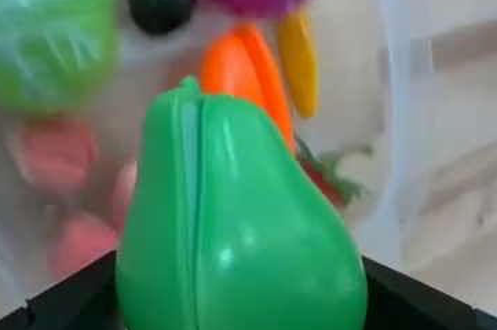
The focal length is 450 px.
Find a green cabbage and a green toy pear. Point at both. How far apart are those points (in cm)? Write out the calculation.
Green cabbage: at (32, 24), depth ≈ 11.3 cm
Green toy pear: at (230, 264), depth ≈ 7.5 cm
Difference in the image plane ≈ 7.3 cm
Depth difference = 11.3 − 7.5 = 3.8 cm
Total distance = √(difference in the image plane² + depth difference²) = √(7.3² + 3.8²) = 8.2 cm
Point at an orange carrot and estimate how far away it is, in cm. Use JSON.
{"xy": [247, 72], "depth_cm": 16.2}
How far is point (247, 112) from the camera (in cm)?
8.5
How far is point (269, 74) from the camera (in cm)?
16.5
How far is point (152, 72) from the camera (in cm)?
17.7
